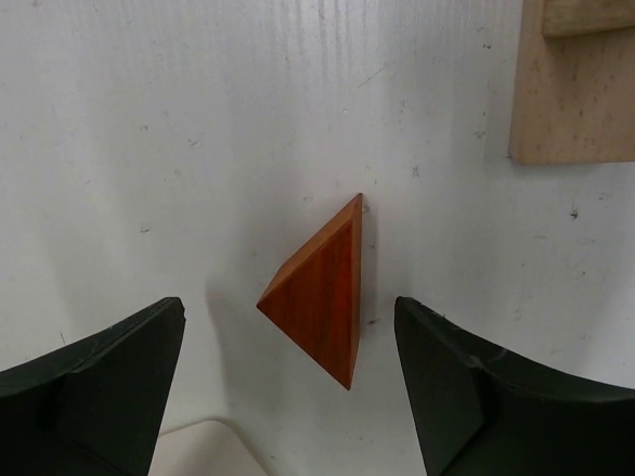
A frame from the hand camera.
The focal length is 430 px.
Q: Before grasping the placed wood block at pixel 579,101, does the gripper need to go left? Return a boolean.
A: false
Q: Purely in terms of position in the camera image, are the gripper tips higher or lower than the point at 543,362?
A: higher
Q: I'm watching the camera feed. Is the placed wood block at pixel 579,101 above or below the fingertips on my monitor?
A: above
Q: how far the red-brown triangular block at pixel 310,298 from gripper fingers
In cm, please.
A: about 2.7 centimetres
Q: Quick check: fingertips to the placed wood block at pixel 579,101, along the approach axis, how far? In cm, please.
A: about 1.2 centimetres
